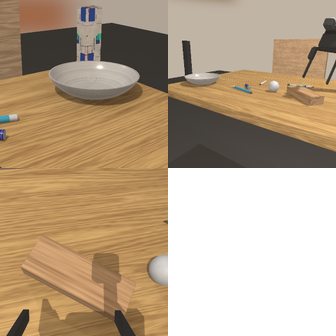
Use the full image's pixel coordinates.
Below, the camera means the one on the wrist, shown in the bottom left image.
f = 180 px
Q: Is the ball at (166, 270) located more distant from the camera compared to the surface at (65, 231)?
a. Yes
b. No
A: b. No
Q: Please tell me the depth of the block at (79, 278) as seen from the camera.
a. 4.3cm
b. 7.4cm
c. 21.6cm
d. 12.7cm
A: c. 21.6cm
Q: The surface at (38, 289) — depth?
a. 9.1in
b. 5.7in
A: a. 9.1in
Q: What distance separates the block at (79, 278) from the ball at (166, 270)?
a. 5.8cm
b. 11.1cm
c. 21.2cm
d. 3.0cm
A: b. 11.1cm
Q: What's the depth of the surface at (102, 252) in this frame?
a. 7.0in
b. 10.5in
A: b. 10.5in
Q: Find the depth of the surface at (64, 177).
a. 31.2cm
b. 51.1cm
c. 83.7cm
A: a. 31.2cm
